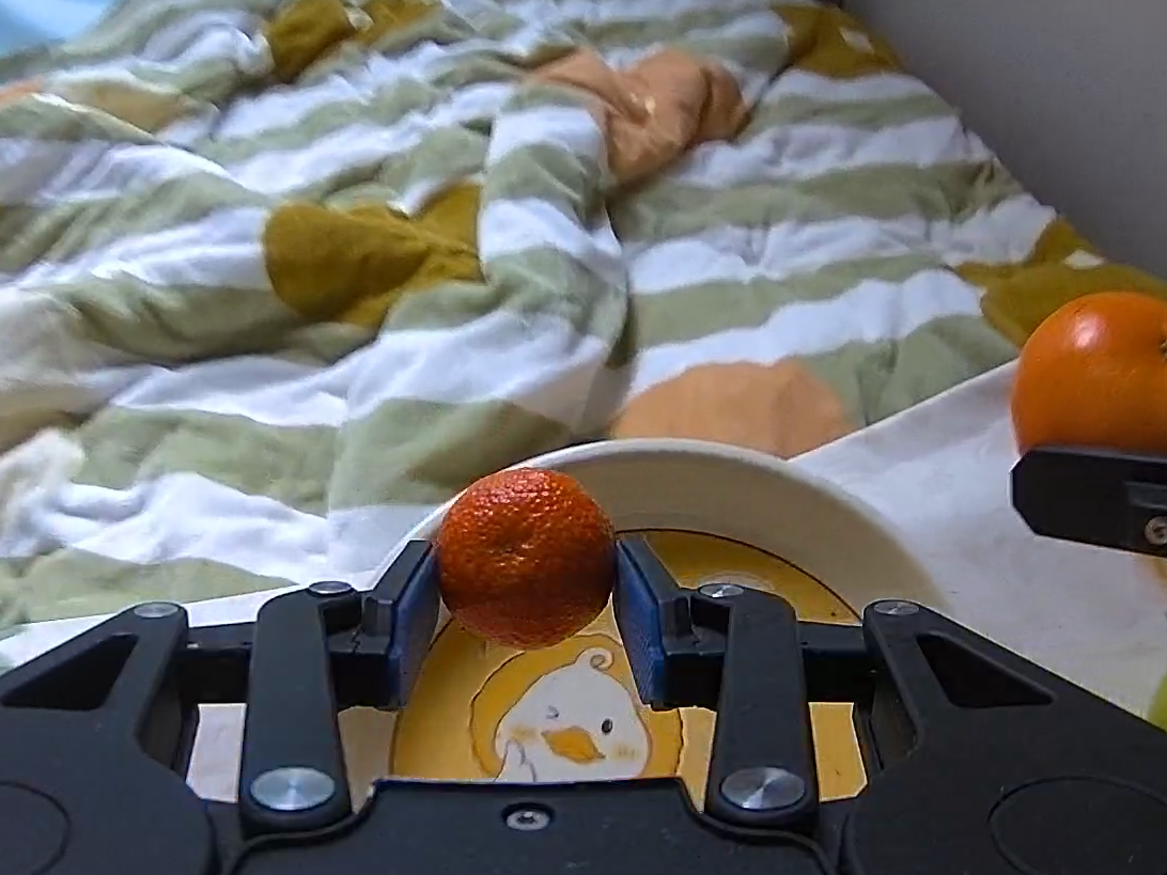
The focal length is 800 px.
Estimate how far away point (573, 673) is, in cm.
22.9
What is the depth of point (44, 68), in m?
0.834
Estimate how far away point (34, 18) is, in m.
1.049
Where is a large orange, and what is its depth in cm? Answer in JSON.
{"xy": [524, 546], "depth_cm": 13.4}
